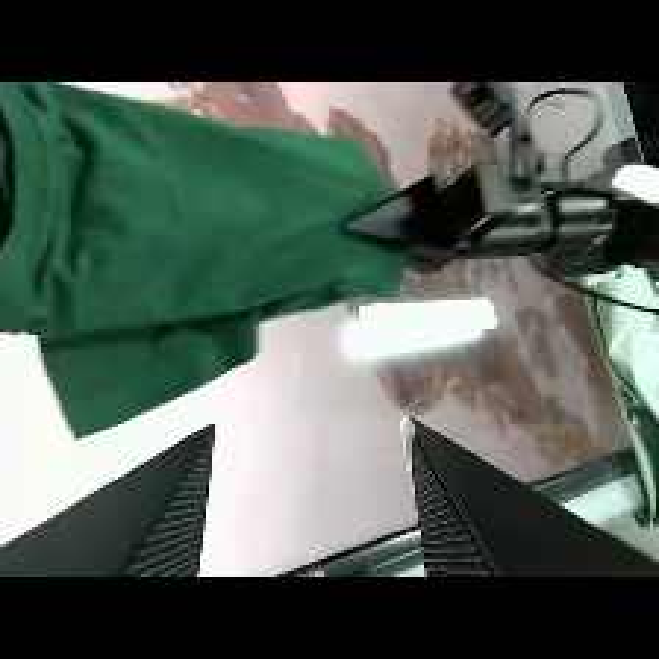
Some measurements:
Prompt: For this image, determine the depth of point x=275, y=363.
Response: 538 mm

Prompt: For this image, determine the depth of point x=366, y=139.
Response: 665 mm

Prompt: For this image, determine the depth of point x=575, y=492.
Response: 765 mm

Prompt: For this image, determine the depth of point x=407, y=372.
Response: 633 mm

Prompt: For this image, determine the depth of point x=578, y=236.
Response: 503 mm

